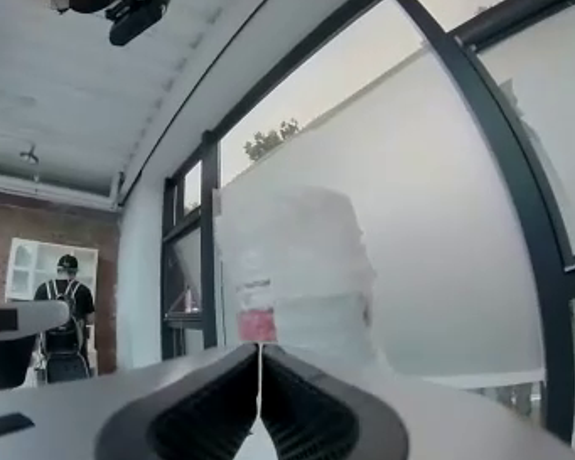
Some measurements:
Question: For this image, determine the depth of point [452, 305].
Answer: Approx. 73 centimeters.

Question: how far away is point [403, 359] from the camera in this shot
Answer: Approx. 81 centimeters.

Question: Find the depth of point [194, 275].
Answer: Approx. 206 centimeters.

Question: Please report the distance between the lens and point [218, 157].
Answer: Approx. 193 centimeters.

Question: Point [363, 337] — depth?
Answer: Approx. 37 centimeters.

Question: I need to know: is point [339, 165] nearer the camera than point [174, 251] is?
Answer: Yes.

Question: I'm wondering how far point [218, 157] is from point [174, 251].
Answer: Approx. 105 centimeters.

